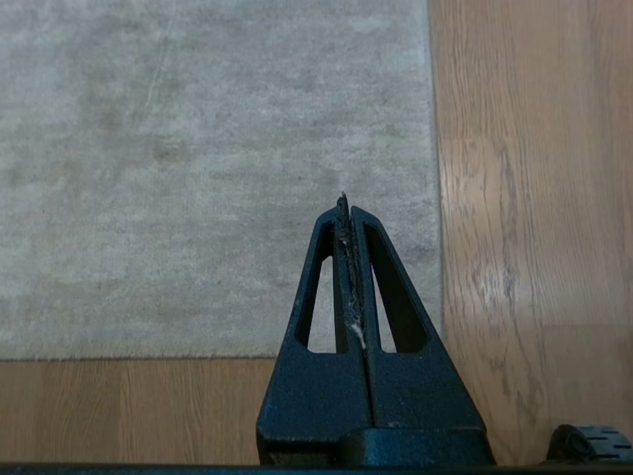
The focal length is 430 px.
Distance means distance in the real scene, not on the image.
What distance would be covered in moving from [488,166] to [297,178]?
1.005 ft

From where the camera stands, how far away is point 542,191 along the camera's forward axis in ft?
2.21

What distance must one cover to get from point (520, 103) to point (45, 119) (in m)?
0.80

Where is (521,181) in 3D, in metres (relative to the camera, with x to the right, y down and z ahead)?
(0.326, -0.089, 0.677)

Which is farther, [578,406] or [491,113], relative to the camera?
[491,113]

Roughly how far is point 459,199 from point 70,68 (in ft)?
2.28

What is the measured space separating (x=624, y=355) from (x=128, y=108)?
2.857ft

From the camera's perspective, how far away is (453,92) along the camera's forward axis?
70.6cm

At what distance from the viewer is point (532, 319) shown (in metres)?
0.64

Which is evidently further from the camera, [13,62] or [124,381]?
[13,62]

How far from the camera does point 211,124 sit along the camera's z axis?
2.312 feet

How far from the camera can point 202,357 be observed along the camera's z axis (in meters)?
0.64

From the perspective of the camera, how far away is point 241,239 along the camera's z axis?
669 millimetres

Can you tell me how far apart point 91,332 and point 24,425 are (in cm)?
18.4

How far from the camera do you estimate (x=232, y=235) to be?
0.67 meters

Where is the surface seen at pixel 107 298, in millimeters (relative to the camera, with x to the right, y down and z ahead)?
(-333, 98, 666)

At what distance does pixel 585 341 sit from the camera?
0.63 metres

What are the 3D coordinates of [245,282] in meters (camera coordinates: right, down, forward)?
(-0.110, 0.071, 0.657)

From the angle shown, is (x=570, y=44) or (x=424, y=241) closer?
(x=424, y=241)

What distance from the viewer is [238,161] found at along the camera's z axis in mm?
692

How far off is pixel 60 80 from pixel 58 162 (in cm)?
14.9
